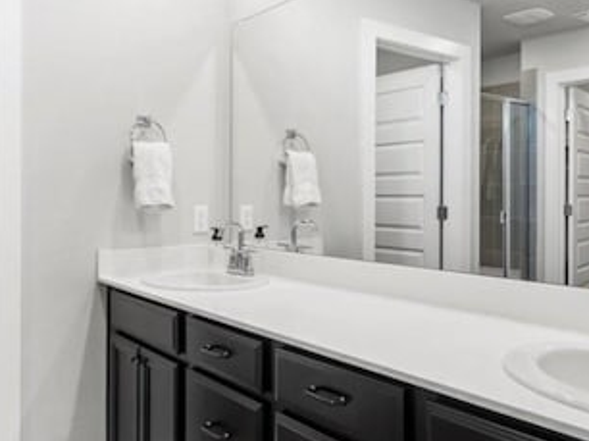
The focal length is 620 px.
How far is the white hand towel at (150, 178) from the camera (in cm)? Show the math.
Edge pixels: (151, 140), (153, 208)
True size ~ 26.2 cm
Size in pixels = sqrt((153 - 151)**2 + (208 - 140)**2) = 68 px
Distance = focal length * true size / size in pixels = 620 * 26.2 / 68 = 238.9 cm
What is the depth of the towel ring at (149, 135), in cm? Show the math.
Edge pixels: (134, 119), (134, 161)
True size ~ 17.4 cm
Size in pixels = 161 - 119 = 42 px
Distance = focal length * true size / size in pixels = 620 * 17.4 / 42 = 256.9 cm
